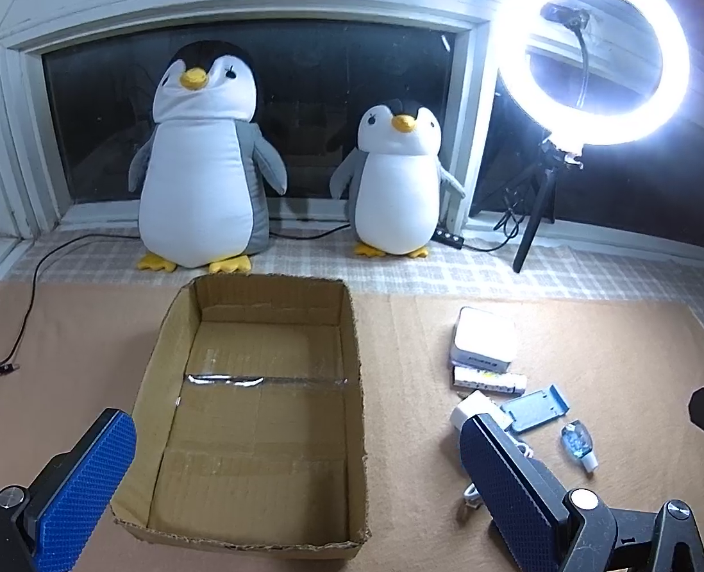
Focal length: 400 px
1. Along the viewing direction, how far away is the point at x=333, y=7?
Approximately 0.410 metres.
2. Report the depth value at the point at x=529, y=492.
Approximately 0.073 metres.
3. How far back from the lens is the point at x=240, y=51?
Approximately 0.417 metres.
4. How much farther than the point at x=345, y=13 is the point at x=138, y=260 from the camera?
Approximately 0.078 metres.
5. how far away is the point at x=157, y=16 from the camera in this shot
Approximately 0.382 metres.
